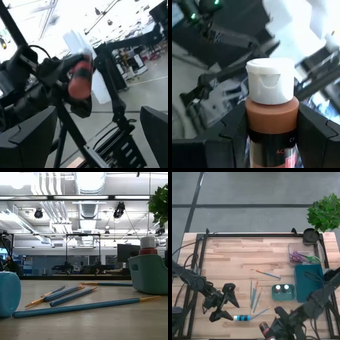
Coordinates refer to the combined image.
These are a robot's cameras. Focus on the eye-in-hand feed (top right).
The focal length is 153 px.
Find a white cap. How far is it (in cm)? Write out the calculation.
Pixel: (270, 80)
Edge pixels: (248, 82), (294, 80)
Size in pixels = √((294 − 248)² + (82 − 80)²) = 46 px
Actual size ≈ 2.7 cm
Distance = focal length × actual size / size in pixels = 153 × 2.7 / 46 = 9.0 cm
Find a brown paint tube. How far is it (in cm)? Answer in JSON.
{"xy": [271, 121], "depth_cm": 8.3}
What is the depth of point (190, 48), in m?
3.01
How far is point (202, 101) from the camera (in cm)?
66.8
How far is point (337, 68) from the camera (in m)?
0.51
